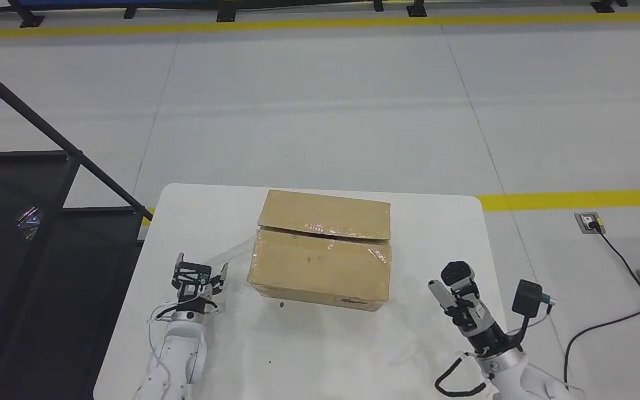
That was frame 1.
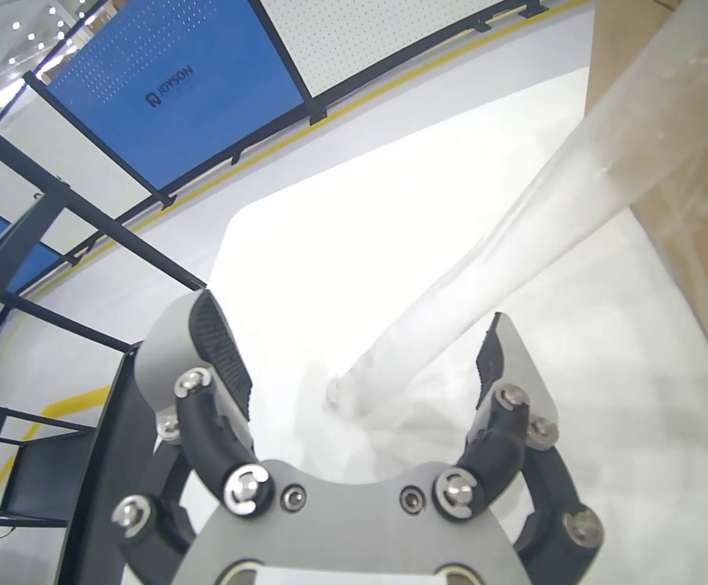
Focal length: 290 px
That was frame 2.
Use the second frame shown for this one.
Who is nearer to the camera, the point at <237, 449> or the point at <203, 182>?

the point at <237, 449>

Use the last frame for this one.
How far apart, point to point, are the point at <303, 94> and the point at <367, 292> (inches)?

82.6in

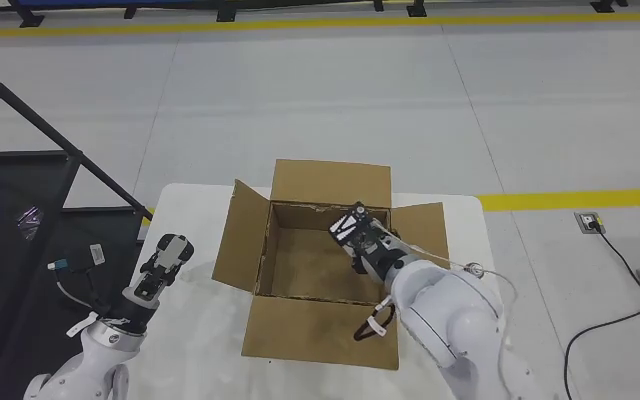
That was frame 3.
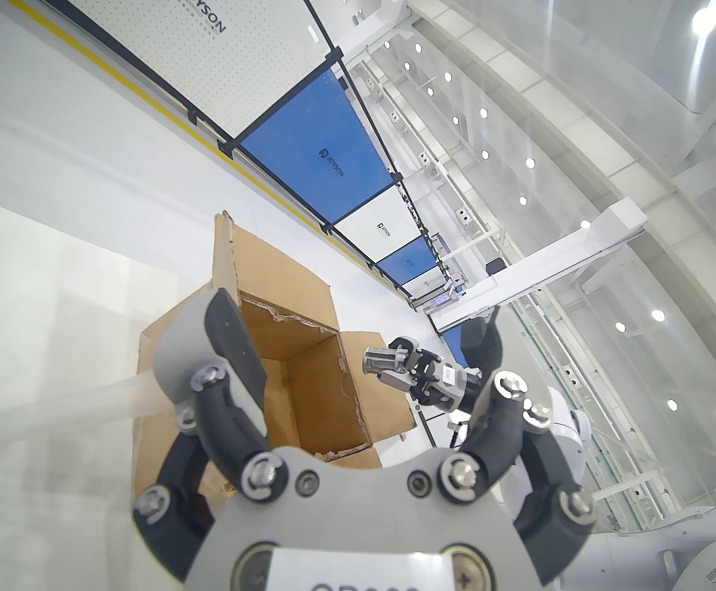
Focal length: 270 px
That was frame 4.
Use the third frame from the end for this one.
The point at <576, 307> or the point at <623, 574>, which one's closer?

the point at <623, 574>

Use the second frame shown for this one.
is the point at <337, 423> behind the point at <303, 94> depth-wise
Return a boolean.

false

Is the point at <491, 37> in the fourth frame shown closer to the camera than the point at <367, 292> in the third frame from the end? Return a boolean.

false

